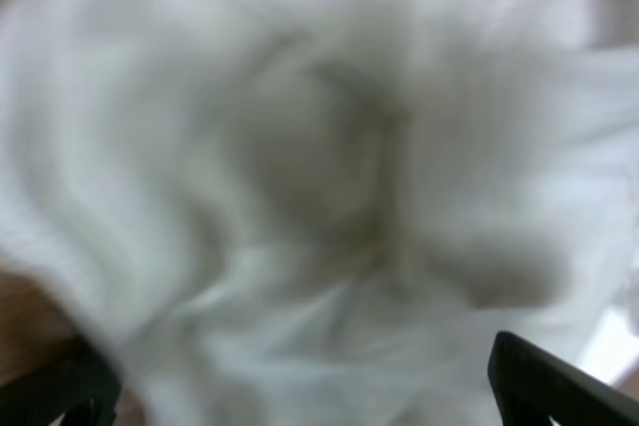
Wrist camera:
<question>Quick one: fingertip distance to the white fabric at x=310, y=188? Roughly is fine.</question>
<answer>~4 cm</answer>
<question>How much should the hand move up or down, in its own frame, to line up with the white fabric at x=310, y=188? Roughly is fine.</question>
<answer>up by 3 cm</answer>
